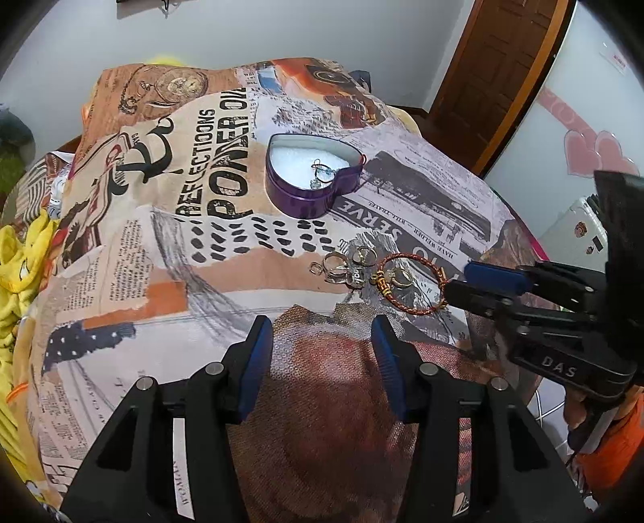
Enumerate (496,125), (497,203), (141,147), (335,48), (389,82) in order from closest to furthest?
1. (141,147)
2. (497,203)
3. (335,48)
4. (496,125)
5. (389,82)

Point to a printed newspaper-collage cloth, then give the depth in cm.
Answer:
(169, 257), 13.9 cm

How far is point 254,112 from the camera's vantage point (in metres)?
0.290

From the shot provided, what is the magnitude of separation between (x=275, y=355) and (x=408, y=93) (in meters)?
2.201

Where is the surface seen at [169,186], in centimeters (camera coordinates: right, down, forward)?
(-14.1, -6.7, 18.9)

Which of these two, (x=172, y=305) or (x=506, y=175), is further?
(x=506, y=175)

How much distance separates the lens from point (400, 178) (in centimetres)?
26.9

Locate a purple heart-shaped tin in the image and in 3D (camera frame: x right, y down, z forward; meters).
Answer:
(310, 177), at (-0.011, -0.075, 0.217)

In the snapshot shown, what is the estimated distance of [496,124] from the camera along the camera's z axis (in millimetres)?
1236

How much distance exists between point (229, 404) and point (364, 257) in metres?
0.155

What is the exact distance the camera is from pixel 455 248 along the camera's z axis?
0.212 m

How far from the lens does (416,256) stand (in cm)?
20.2

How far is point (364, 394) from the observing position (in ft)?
0.401

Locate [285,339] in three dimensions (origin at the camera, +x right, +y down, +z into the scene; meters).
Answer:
(-0.020, 0.043, 0.128)

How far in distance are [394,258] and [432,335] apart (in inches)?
2.81

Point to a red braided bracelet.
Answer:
[410,281]

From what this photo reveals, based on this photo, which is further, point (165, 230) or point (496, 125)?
point (496, 125)

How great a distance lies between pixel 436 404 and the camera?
0.190 ft

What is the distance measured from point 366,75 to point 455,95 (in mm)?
902

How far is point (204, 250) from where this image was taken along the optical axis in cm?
16.0
